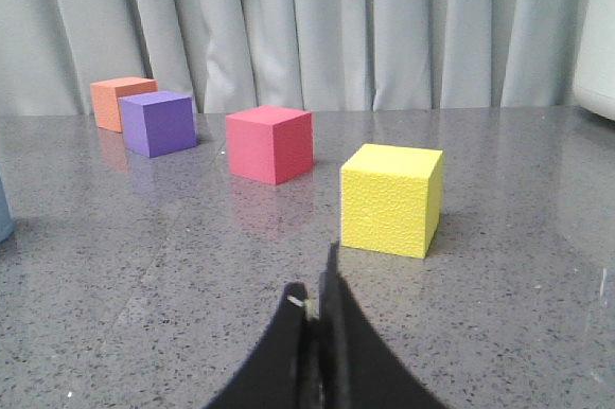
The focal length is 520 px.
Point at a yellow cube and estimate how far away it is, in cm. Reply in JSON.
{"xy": [391, 184], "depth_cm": 34.4}
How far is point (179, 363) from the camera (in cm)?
26.3
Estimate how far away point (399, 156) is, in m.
0.37
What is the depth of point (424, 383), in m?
0.25
